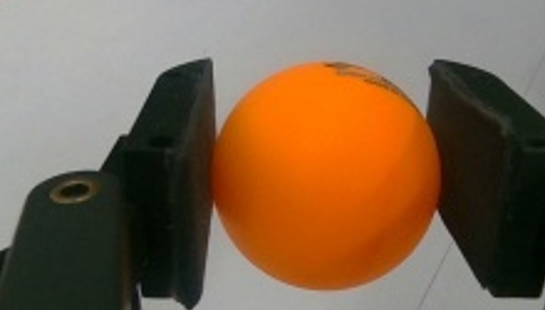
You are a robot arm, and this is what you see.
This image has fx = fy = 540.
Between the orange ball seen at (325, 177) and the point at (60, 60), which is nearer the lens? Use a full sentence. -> Of the point at (60, 60) and the orange ball seen at (325, 177), nearest the camera position is the orange ball seen at (325, 177).
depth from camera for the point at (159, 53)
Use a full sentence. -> The distance between the lens and the point at (159, 53) is 31.7 cm.
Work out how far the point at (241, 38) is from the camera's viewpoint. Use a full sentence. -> The picture puts the point at (241, 38) at a depth of 33.0 cm.
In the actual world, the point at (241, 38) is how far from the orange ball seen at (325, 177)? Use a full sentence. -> The point at (241, 38) and the orange ball seen at (325, 177) are 26.0 cm apart.
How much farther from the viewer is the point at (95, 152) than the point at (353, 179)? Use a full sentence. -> The depth of the point at (95, 152) exceeds that of the point at (353, 179) by 19.0 cm.
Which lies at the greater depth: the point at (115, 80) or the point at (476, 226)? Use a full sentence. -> As for the point at (115, 80) and the point at (476, 226), the farther away is the point at (115, 80).
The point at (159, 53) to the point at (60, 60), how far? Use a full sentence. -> distance from the point at (159, 53) to the point at (60, 60) is roughly 5.5 cm
